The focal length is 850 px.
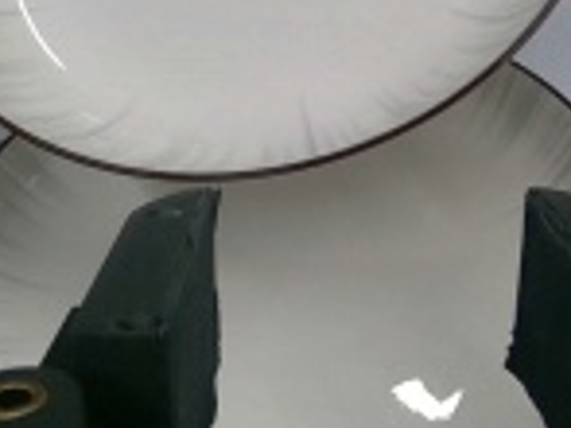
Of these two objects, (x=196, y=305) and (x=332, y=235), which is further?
(x=332, y=235)

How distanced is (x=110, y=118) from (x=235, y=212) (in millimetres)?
59

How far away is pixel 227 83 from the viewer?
0.710 feet

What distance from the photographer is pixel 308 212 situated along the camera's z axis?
0.256 meters

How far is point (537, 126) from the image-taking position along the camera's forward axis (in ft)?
0.775

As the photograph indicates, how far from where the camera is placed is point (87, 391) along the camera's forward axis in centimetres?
7.6

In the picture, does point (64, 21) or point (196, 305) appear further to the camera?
point (64, 21)

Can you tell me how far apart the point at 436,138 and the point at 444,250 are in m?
0.039

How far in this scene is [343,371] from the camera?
21.9 cm

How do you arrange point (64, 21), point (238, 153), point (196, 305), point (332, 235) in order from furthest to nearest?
point (332, 235) → point (64, 21) → point (238, 153) → point (196, 305)

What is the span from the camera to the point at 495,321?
8.56 inches

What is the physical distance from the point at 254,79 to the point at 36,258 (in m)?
0.082

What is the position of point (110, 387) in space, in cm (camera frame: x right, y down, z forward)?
(-1.6, 1.5, 7.6)

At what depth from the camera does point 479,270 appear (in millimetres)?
229

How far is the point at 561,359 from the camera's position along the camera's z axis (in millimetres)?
86

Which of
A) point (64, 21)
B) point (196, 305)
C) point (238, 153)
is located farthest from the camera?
point (64, 21)

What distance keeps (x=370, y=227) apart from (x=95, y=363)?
17.9cm

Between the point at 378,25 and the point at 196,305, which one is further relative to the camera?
the point at 378,25

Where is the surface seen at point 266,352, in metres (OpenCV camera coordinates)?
(-0.005, 0.037, 0.228)

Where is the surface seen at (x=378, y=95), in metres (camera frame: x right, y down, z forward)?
(0.023, -0.029, 0.205)

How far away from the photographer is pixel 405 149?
0.260m

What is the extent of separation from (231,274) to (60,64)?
0.247ft

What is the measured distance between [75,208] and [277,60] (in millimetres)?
80
